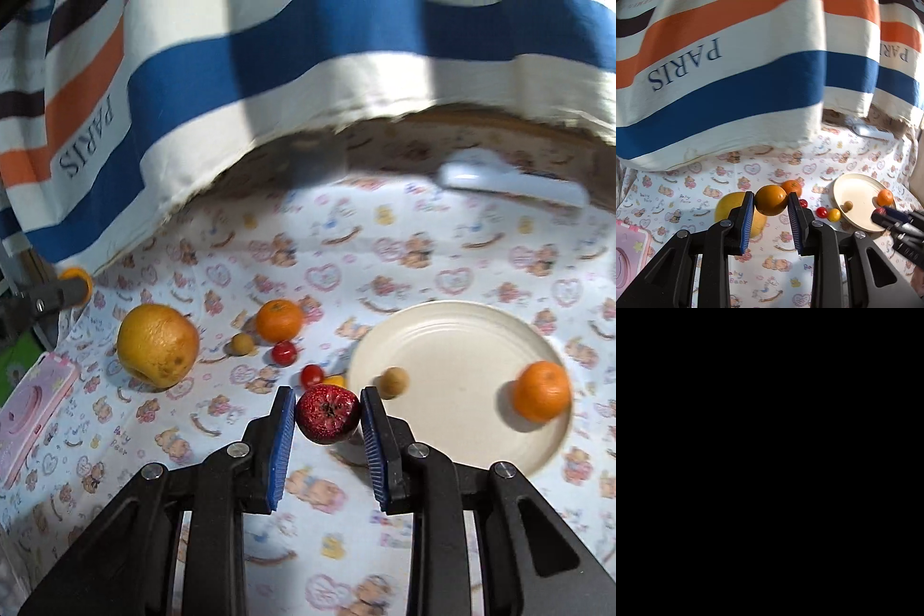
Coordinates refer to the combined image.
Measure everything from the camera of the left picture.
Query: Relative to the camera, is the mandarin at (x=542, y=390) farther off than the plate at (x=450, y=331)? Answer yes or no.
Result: No
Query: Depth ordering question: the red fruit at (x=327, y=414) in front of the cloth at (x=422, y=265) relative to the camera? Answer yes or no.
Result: Yes
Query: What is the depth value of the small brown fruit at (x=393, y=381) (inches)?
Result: 8.6 in
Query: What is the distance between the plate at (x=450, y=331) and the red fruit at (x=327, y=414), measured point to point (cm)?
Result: 20.1 cm
